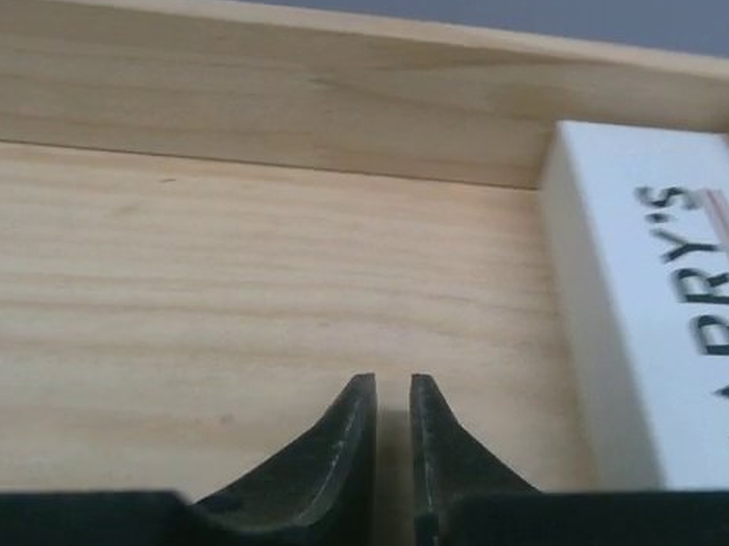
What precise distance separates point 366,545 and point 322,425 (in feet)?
0.100

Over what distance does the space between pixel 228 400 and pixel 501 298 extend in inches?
3.33

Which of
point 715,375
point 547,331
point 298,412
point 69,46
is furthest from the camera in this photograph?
point 69,46

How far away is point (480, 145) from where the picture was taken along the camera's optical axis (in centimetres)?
21.2

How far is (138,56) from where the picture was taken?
201mm

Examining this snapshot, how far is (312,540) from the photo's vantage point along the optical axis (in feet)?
0.211

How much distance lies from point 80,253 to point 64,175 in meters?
0.040

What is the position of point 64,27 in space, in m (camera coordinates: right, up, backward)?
(-0.090, 0.074, -0.196)

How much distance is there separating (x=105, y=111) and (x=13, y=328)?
8.2cm

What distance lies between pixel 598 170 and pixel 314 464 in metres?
0.130

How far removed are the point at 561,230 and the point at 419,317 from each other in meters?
0.054

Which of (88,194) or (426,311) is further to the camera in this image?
(88,194)

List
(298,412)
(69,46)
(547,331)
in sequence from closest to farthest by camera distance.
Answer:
(298,412) → (547,331) → (69,46)

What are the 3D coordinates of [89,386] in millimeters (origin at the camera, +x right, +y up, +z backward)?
(-68, -28, -157)

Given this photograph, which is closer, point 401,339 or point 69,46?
point 401,339

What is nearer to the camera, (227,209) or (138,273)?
(138,273)

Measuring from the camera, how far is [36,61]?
0.670ft

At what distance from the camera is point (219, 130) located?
0.708 feet

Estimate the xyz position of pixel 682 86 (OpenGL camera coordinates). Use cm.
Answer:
(10.2, 6.0, -19.1)

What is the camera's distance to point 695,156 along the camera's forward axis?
0.608 feet

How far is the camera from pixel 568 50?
190 millimetres

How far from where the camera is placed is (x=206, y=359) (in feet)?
0.540

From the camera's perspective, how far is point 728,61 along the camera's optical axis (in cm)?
19.5
